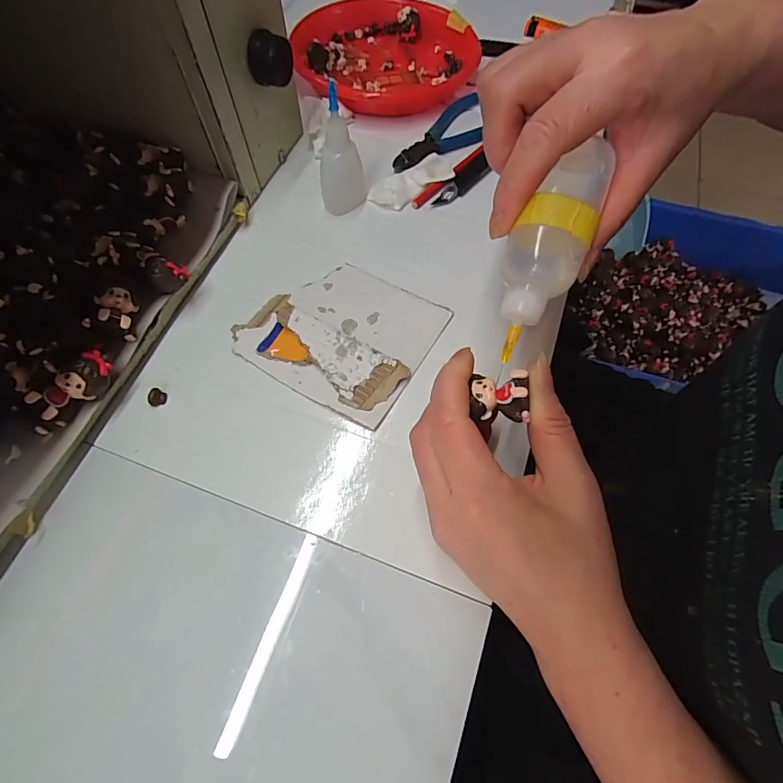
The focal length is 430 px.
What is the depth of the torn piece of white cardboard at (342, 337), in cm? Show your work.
Endpoints: (233, 325), (387, 414)
Physical span ≈ 12.2 cm
Span in the image = √((387 − 233)² + (414 − 325)²) = 178 px
Depth = focal length × physical span ÷ span in the image = 430 × 12.2 ÷ 178 = 29.5 cm
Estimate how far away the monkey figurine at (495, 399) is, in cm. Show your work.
Endpoints: (470, 396), (529, 396)
Physical span ≈ 2.8 cm
Span in the image = 529 − 470 = 59 px
Depth = focal length × physical span ÷ span in the image = 430 × 2.8 ÷ 59 = 20.4 cm
